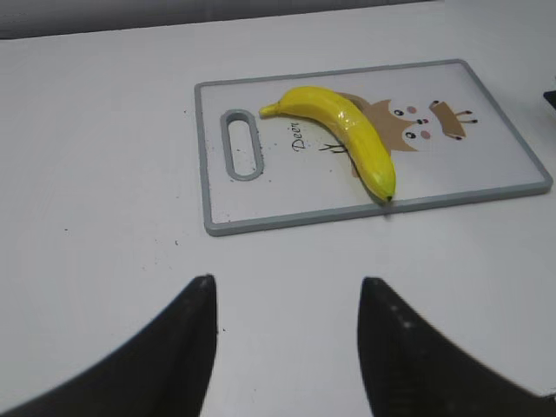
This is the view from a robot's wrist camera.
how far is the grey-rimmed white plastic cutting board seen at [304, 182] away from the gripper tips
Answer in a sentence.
The gap is 33.2 cm.
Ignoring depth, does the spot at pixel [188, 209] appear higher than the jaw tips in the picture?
Yes.
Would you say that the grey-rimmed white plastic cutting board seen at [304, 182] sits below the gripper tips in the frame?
No.
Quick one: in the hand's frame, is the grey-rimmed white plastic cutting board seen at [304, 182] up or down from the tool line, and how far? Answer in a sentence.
It's 7.1 cm down in the gripper's frame.
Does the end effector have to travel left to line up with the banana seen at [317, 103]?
no
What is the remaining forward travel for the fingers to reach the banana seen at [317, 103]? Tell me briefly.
38.6 cm along the approach axis.
